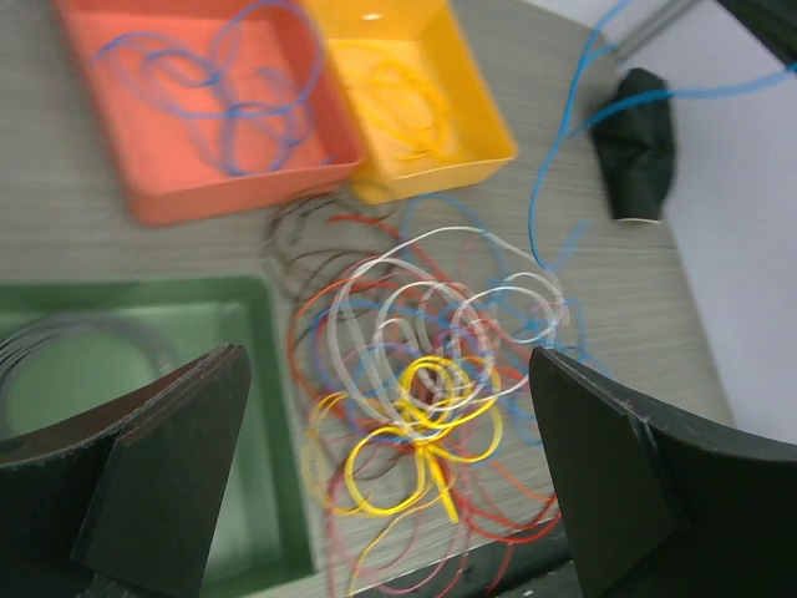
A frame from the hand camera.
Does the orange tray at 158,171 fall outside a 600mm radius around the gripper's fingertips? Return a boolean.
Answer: False
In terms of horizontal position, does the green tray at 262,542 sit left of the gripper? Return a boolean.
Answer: True
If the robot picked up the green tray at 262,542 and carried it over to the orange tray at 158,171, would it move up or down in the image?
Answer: Up.
